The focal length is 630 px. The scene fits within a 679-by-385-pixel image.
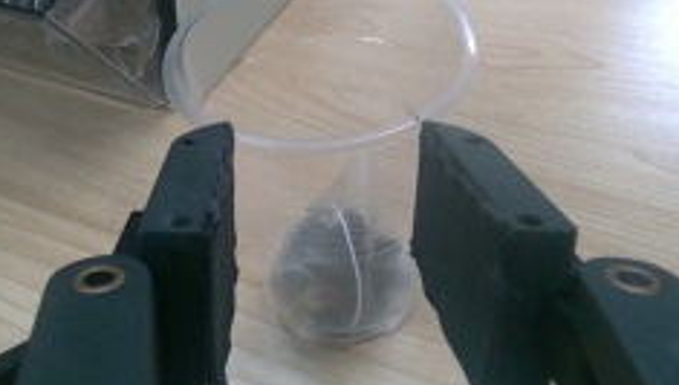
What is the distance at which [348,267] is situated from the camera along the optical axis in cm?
16.1

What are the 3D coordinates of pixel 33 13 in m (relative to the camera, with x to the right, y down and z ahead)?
(-0.100, -0.058, 0.192)

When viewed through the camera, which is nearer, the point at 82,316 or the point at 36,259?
the point at 82,316

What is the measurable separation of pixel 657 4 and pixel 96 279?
30.7cm

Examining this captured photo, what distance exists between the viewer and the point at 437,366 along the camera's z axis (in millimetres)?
189

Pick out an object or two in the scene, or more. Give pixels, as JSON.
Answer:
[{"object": "plastic cup", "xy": [319, 82]}]

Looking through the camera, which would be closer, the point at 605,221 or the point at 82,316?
the point at 82,316

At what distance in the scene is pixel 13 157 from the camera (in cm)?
25.9

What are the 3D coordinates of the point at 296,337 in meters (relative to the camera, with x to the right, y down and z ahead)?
(-0.014, 0.044, 0.197)

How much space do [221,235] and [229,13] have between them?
95 mm

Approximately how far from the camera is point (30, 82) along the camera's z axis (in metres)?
0.296

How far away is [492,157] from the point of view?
9.3cm

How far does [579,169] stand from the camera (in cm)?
23.6

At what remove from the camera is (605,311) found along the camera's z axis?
6.8 cm

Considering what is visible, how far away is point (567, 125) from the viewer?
251 mm

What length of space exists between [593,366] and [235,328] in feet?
0.472

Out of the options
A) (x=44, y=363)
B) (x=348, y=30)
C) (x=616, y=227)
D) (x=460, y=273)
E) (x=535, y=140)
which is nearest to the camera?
(x=44, y=363)

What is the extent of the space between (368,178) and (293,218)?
3.2 centimetres
